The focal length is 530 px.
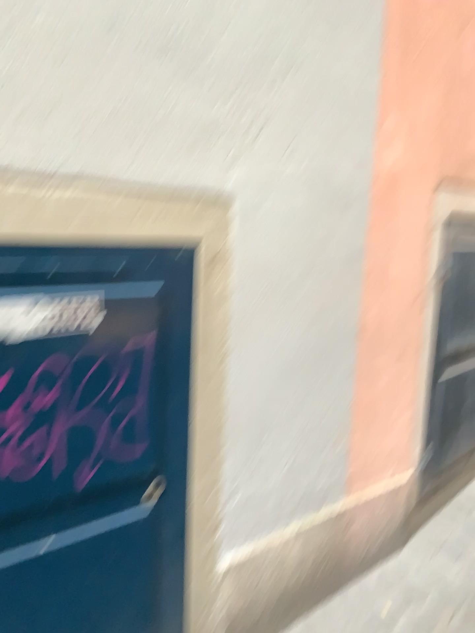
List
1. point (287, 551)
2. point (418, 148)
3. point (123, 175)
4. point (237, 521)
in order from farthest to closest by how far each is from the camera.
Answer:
point (418, 148), point (287, 551), point (237, 521), point (123, 175)

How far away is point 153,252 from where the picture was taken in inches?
50.5

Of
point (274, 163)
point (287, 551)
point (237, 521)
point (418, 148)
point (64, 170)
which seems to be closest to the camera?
point (64, 170)

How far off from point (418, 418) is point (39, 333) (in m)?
1.69

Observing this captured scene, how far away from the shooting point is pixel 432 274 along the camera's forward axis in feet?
7.10

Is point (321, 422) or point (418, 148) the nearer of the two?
point (321, 422)

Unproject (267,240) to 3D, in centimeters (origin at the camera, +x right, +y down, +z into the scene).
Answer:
(8, -21, 151)

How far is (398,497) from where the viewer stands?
2.22 m

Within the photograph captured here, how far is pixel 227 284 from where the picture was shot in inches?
56.7

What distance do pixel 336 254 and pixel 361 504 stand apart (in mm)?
990

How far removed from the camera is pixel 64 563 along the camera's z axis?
1239 mm

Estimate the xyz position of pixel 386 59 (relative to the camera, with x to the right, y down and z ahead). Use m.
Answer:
(0.48, -0.84, 1.74)

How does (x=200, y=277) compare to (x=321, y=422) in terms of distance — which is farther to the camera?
(x=321, y=422)

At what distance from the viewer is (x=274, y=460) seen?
5.51ft

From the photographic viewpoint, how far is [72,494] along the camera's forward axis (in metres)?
1.23

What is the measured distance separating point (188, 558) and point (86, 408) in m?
0.59

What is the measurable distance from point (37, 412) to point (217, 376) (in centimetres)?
50

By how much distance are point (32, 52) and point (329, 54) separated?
888 mm

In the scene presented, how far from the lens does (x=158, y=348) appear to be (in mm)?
1337

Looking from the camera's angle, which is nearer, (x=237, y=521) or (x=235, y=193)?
(x=235, y=193)

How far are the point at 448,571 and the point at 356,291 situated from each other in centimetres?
128

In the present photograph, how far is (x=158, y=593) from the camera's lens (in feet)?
4.72

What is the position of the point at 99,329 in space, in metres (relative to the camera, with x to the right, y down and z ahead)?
(-0.32, 0.03, 1.21)
